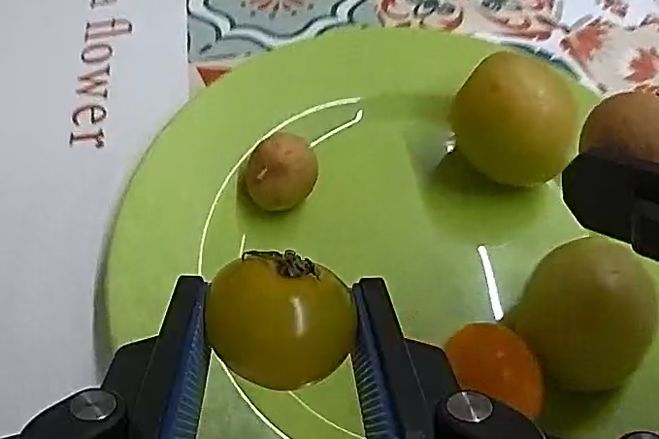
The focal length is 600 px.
**Which side edge of the frame is the small orange at (493, 365) closest to: left or right?**
right

**Tap the small orange at (493, 365) on its left side, camera view. Does the small orange at (493, 365) end up farther or closer, relative to the green tomato at (282, 326)?**
farther

**Where should a text box go to avoid covering the lime-green plate at (190, 203), left or right?**
right

**Leaving out the nearer of the small brown fruit at (280, 171) and the green tomato at (282, 326) to the camera, is the small brown fruit at (280, 171) the one left?**
yes

**If a radar at the camera scanned the scene, which of the green tomato at (282, 326) or the small brown fruit at (280, 171) would give the shorter echo delay?**
the green tomato

**Which image half, left or right, should the arm drop a lid in so it shares a side with the part of the lime-green plate at (190, 203)?**
left

